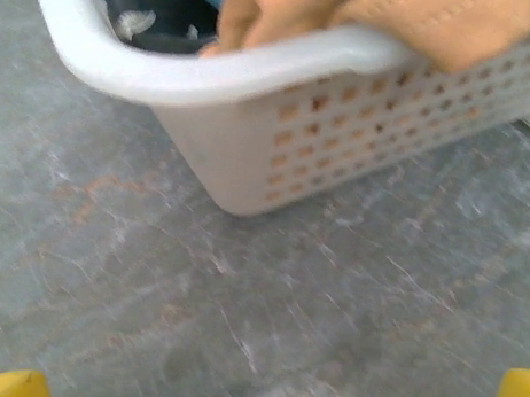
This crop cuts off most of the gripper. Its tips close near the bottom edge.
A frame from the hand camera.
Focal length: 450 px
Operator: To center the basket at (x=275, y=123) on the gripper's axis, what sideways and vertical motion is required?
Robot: right 0.1 centimeters; up 4.0 centimeters
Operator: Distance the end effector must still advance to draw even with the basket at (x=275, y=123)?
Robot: 6.5 centimeters
